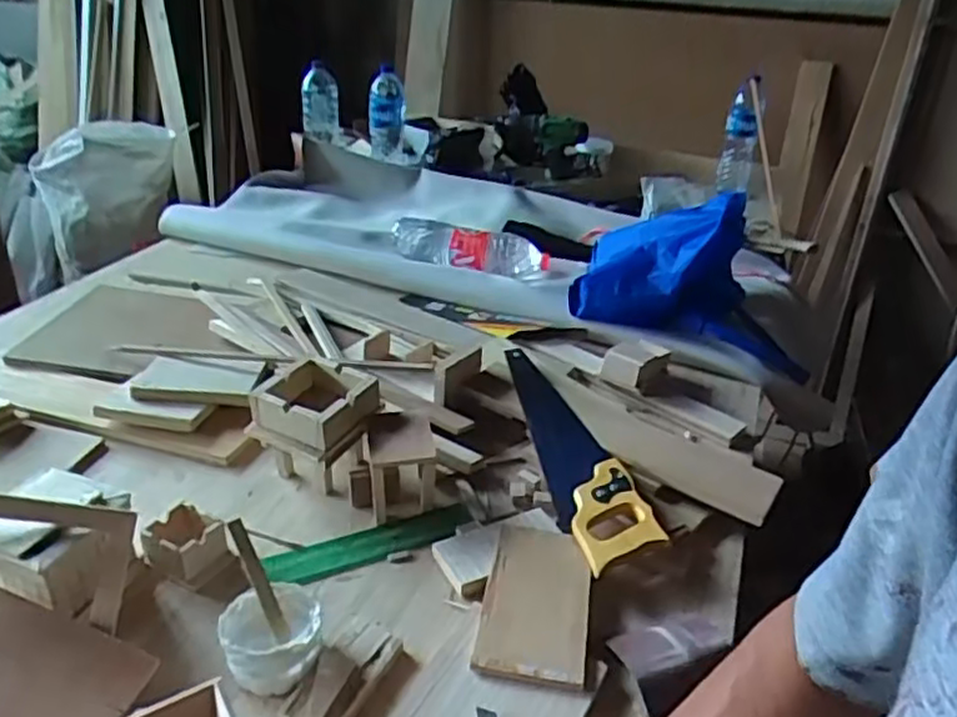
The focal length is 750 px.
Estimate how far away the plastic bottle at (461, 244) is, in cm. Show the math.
Opposite edges: (391, 234), (551, 262)
True size ≈ 31.8 cm
Apparent size = √((551 - 391)² + (262 - 234)²) = 162 px
Distance from the camera = focal length · true size / apparent size = 750 · 31.8 / 162 = 147.2 cm
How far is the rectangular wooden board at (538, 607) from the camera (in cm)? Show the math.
Opposite edges: (550, 531), (525, 680)
True size ≈ 15.2 cm
Apparent size = √((550 - 525)² + (680 - 531)²) = 151 px
Distance from the camera = focal length · true size / apparent size = 750 · 15.2 / 151 = 75.5 cm
